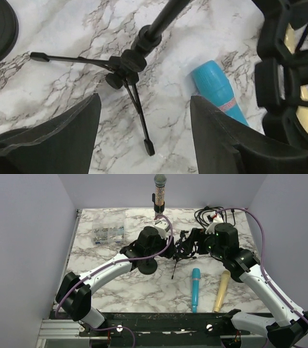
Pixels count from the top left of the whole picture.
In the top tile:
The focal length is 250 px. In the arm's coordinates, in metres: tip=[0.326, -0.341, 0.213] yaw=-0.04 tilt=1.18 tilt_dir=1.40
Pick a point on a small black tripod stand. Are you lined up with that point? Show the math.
Small black tripod stand: pixel (131, 65)
Spot straight below the gripper: (107, 125)
Gap right in the picture ~ -0.002 m
Gap up in the picture ~ 0.036 m
Picture right, in the arm's axes = (cos(yaw), sin(yaw)) = (cos(-0.04), sin(-0.04)) = (0.999, -0.040)
Picture up, in the arm's axes = (-sin(yaw), cos(yaw)) = (0.040, 0.999)
Move = gap right * picture right + gap up * picture up = -0.002 * (0.999, -0.040) + 0.036 * (0.040, 0.999) = (-0.001, 0.036) m
Goal = tip + move = (0.326, -0.341) + (-0.001, 0.036) = (0.325, -0.305) m
Length of the move = sqrt((-0.001)**2 + 0.036**2) = 0.036 m
Lined up (within 0.02 m)? 0.036 >= 0.02, so no
